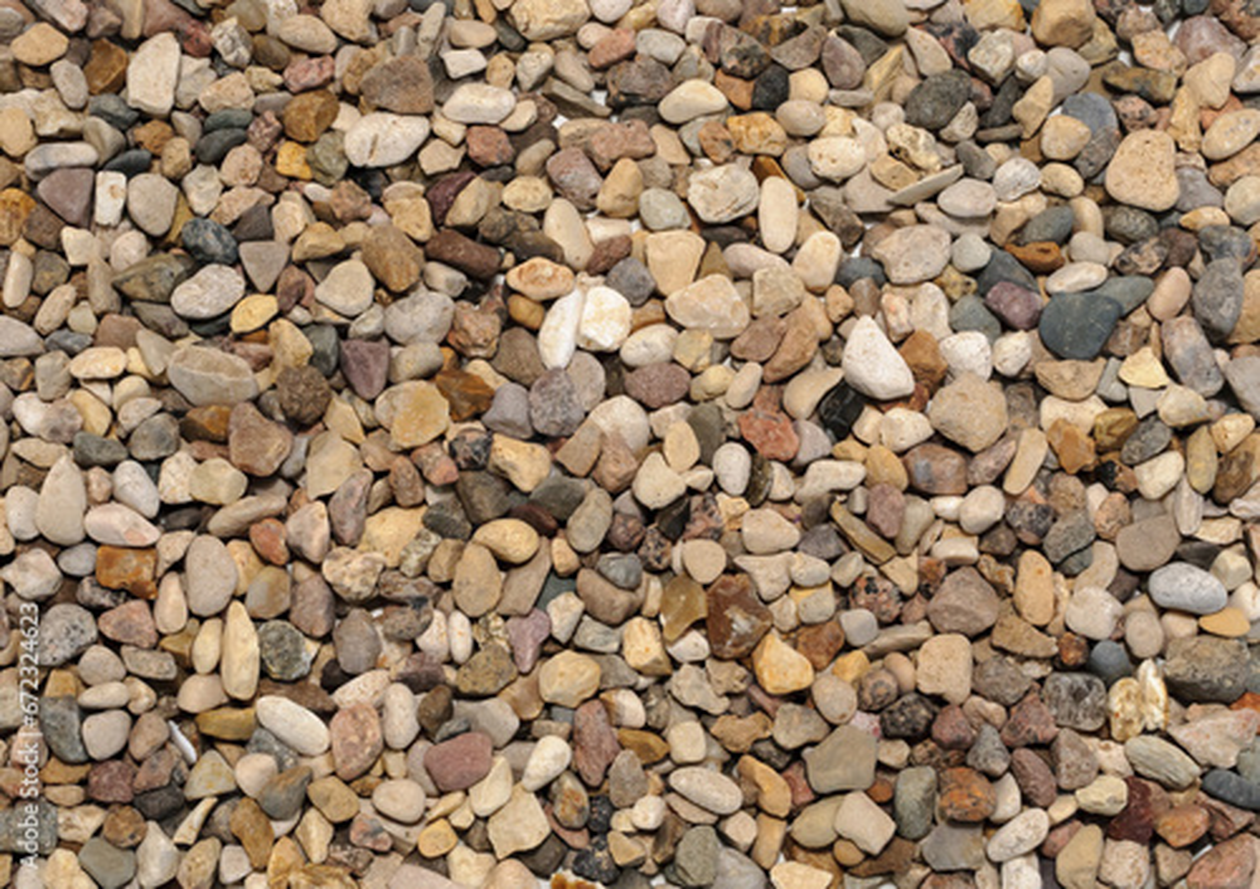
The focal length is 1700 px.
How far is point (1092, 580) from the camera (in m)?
0.476
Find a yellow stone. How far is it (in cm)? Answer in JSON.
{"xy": [1034, 588], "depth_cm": 47.2}
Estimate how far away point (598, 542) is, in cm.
47.2
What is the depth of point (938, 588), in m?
0.475
